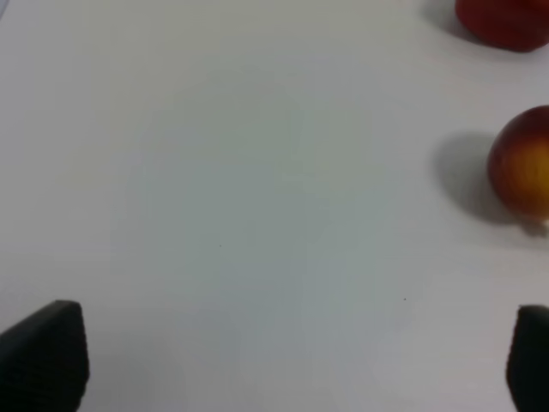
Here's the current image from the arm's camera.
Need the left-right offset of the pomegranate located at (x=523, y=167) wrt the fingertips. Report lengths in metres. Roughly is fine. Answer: 0.16 m right, approximately.
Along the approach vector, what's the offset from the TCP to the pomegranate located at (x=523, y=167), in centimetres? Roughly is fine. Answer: Approx. 23 cm.
